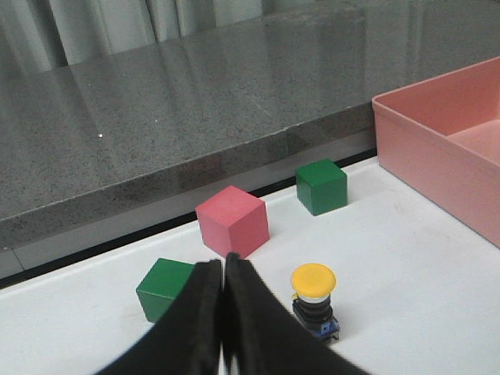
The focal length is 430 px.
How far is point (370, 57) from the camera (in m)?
0.73
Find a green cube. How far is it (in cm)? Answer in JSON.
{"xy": [320, 180], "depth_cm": 53.3}
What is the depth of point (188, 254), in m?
0.54
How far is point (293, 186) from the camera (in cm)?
61.8
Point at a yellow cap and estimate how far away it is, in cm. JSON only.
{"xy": [313, 279], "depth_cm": 37.0}
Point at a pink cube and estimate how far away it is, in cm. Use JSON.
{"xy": [232, 217], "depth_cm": 48.5}
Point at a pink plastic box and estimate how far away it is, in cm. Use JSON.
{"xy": [439, 122], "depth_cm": 62.3}
